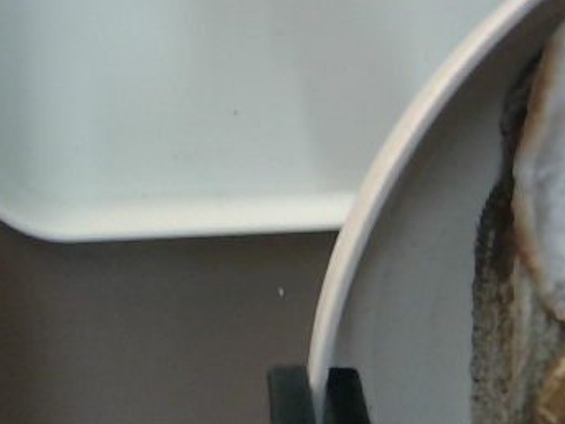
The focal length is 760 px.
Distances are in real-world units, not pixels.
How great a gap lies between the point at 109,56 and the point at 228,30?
1.55 inches

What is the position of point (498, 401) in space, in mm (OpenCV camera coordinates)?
(48, 42, 176)

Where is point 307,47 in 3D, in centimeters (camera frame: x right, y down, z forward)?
(0.8, -5.6, 25.5)

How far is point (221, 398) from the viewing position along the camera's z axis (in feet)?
0.919

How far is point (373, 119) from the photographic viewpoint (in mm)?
269

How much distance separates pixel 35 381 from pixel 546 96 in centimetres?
18.5

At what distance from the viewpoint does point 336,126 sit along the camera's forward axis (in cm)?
26.6

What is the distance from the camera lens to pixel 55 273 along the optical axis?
0.813ft

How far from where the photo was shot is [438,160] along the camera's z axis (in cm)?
16.8

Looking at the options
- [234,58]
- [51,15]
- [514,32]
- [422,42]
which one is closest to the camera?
[514,32]

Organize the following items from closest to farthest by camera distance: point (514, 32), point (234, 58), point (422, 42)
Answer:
point (514, 32) → point (234, 58) → point (422, 42)

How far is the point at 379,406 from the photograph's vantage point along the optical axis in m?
0.186

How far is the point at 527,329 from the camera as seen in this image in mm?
164

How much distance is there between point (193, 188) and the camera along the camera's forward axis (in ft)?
0.833

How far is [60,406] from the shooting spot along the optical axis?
0.260m

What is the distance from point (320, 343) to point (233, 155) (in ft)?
0.362

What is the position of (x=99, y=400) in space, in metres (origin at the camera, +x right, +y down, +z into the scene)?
(-0.062, 0.064, 0.264)

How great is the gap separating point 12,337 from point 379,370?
12.8 centimetres

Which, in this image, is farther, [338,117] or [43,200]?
[338,117]

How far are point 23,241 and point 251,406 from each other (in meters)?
0.103

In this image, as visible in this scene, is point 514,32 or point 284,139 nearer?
point 514,32

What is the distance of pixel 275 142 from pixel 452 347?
0.336 ft

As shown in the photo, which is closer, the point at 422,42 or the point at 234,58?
the point at 234,58
